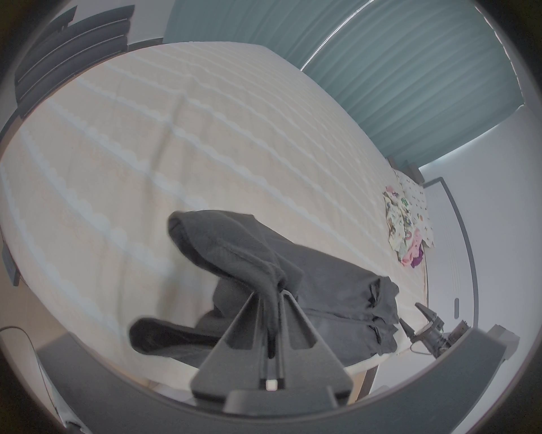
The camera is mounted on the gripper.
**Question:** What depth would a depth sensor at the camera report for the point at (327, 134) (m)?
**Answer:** Approx. 0.436 m.

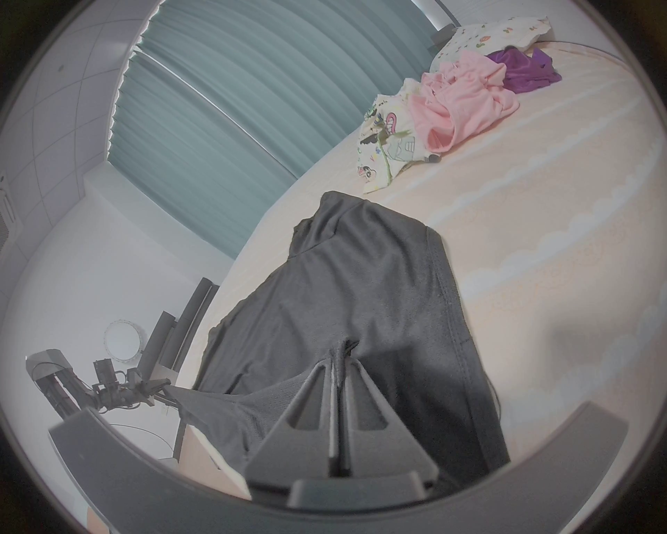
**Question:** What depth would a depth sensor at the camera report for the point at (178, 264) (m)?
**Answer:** Approx. 1.826 m.

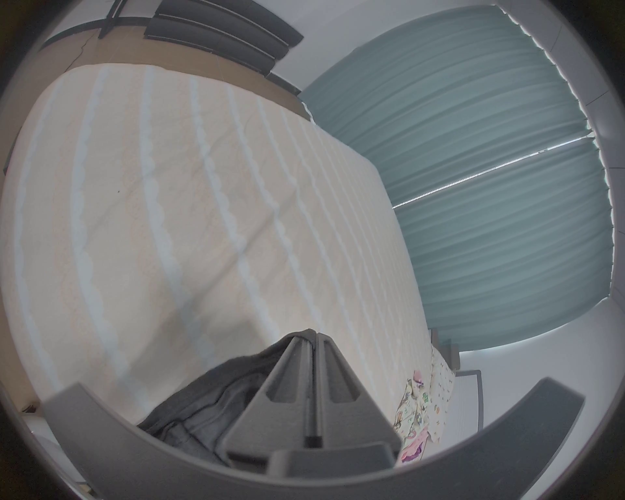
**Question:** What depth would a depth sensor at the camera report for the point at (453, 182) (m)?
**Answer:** Approx. 1.082 m.

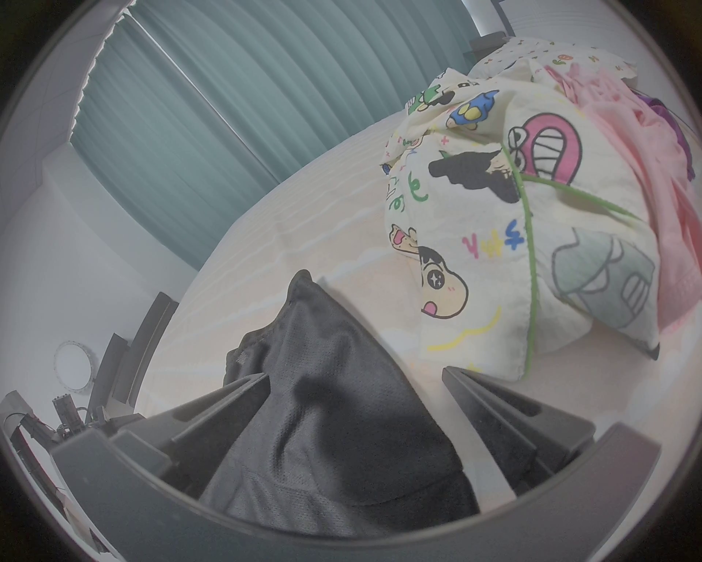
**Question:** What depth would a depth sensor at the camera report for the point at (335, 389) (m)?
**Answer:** Approx. 0.093 m.

